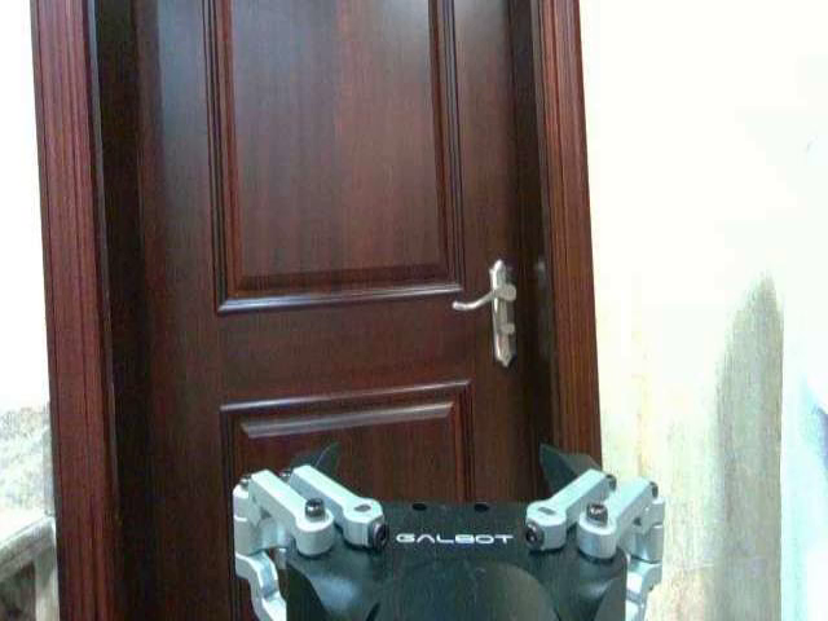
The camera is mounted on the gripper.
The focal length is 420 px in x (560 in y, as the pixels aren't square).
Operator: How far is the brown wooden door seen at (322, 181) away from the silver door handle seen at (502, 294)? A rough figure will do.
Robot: Roughly 36 centimetres.
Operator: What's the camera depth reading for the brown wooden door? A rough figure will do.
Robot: Roughly 76 centimetres.
